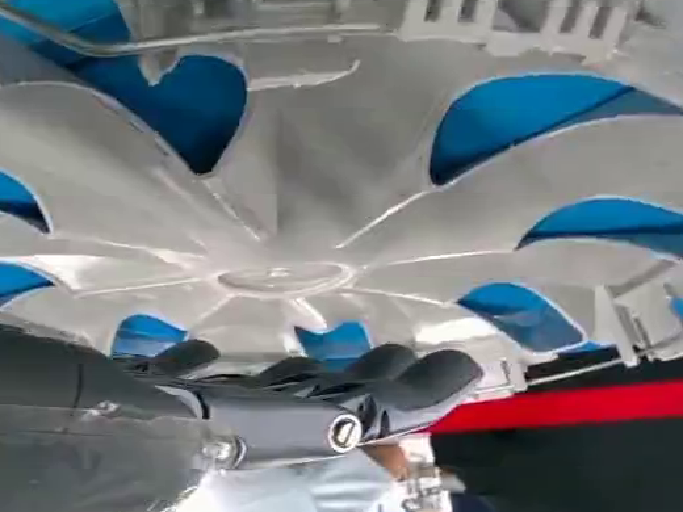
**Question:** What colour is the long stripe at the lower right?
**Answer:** The stripe is red.

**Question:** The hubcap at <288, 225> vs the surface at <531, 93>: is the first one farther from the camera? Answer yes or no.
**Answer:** Yes.

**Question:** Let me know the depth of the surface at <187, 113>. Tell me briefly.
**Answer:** Maybe 18.6 centimeters.

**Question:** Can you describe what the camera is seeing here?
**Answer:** A large silver-grey part shaped like a hubcap fills most of the view, with spokes spreading from a round centre. Something blue shows behind it, and dark gripper parts are at the bottom. A bright stripe crosses a dark area at the lower right.

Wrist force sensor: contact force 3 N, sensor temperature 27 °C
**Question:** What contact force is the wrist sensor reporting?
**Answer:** The wrist sensor is reporting a contact force of 3 N.

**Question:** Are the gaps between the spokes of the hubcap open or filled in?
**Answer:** Open

